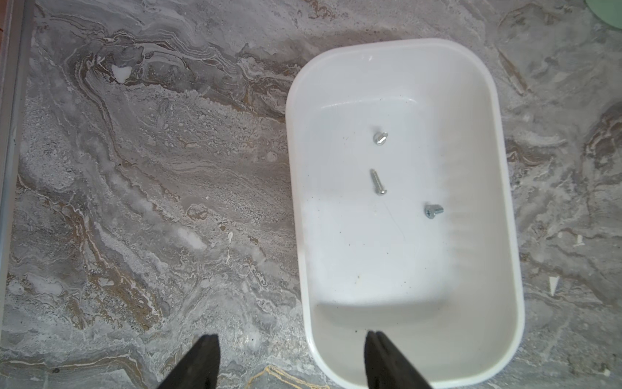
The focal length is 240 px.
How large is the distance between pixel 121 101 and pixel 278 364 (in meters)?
0.294

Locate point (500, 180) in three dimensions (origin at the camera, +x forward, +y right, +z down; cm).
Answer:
(19.3, 13.8, -0.9)

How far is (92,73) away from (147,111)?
70 millimetres

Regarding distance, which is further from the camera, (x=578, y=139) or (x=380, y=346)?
(x=578, y=139)

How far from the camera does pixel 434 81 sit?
231 millimetres

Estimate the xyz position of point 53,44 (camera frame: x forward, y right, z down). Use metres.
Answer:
(0.240, -0.270, -0.147)

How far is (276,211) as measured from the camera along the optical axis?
24.2cm

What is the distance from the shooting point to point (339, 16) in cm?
26.1

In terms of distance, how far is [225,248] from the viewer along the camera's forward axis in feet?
0.775

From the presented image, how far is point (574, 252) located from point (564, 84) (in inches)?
6.18

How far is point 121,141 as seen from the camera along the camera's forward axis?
0.237 m

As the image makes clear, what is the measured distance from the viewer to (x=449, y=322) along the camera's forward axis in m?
0.230

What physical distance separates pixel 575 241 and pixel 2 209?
0.576 metres

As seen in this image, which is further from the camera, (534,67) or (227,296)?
(534,67)

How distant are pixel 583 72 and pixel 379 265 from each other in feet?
0.902

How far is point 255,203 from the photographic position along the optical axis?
24.1 centimetres

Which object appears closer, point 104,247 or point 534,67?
point 104,247

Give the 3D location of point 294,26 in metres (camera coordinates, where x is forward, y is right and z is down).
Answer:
(0.257, -0.019, -0.162)

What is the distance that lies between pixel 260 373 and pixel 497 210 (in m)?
0.244

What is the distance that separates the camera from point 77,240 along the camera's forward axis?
0.227 meters

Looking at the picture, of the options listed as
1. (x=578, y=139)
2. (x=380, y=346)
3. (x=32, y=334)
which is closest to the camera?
(x=380, y=346)

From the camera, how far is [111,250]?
0.229 meters

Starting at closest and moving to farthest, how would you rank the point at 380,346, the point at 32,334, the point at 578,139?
the point at 380,346 < the point at 32,334 < the point at 578,139
